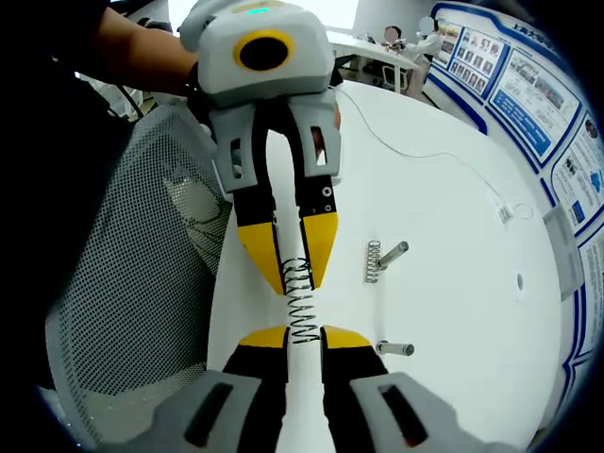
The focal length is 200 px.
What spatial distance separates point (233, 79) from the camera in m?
0.079

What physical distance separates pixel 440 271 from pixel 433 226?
2.94 inches

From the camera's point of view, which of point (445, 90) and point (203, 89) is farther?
point (445, 90)

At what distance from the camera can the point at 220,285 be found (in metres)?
0.209

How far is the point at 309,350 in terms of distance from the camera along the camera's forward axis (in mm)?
184

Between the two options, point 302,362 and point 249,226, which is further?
point 302,362

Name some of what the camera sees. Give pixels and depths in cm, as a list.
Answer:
- bare pin [394,347]: 15.5 cm

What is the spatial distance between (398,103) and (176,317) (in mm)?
753

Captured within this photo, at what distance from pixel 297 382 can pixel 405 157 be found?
1.367 feet

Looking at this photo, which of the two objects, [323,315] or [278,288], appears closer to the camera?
[278,288]

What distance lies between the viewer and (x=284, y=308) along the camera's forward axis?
20.5cm

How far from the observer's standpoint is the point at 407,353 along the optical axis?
0.444ft

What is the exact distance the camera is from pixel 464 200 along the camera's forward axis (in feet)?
1.029

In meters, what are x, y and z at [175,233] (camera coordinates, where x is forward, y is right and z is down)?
(0.199, -0.154, 0.002)

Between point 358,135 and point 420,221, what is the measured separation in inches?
8.39

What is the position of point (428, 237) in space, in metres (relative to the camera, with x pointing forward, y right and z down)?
(0.262, 0.188, 0.008)

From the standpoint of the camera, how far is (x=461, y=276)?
0.775ft

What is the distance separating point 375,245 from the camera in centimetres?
24.0
